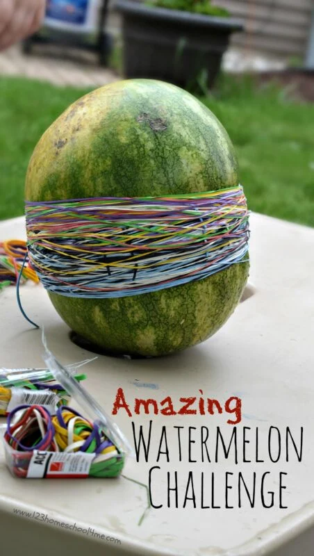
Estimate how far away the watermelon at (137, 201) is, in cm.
123.0
